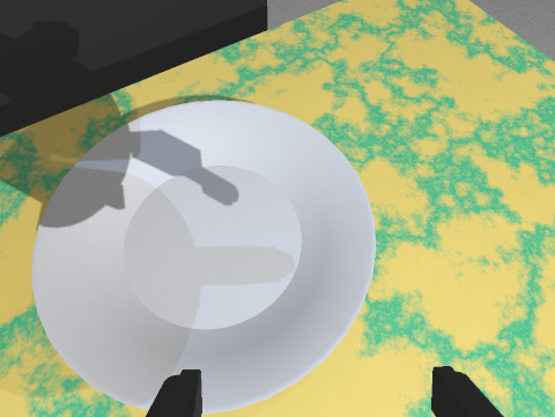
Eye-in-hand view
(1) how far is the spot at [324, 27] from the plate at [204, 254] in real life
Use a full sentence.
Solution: The spot at [324, 27] lies at a distance from the plate at [204, 254] of about 24.6 cm.
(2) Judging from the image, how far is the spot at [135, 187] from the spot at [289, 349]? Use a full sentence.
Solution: A string stretched from the spot at [135, 187] to the spot at [289, 349] would measure 14.9 cm.
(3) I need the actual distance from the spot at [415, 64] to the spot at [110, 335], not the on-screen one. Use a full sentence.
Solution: From the spot at [415, 64] to the spot at [110, 335] it is 31.4 cm.
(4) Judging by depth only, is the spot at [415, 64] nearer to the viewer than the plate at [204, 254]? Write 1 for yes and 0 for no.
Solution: 0
